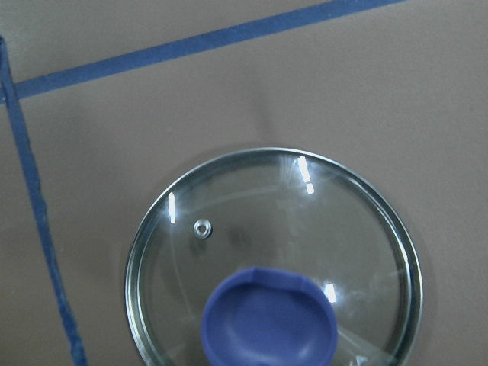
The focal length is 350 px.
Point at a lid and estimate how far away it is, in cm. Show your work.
Position in the image: (285, 210)
Opposite edges: (130, 256), (415, 256)
Size in pixels = 415 - 130 = 285 px
Actual size ≈ 17.0 cm
Depth = focal length · actual size / size in pixels = 350 · 17.0 / 285 = 20.9 cm
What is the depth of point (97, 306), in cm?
22.3
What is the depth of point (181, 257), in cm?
21.8
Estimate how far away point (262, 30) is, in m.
0.207
